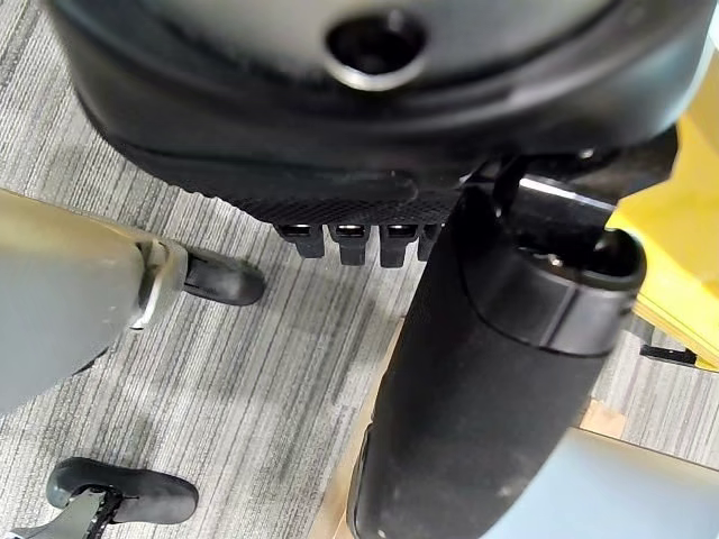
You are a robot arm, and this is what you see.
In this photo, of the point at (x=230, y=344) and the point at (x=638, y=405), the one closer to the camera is the point at (x=230, y=344).
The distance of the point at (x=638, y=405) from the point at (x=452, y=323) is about 46.3 in.
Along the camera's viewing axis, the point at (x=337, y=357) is 21.8 in out.
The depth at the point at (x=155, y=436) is 19.2 in.
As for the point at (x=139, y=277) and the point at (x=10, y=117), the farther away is the point at (x=10, y=117).
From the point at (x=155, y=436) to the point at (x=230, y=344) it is 6.5 in.
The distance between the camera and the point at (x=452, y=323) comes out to 2.5 in.
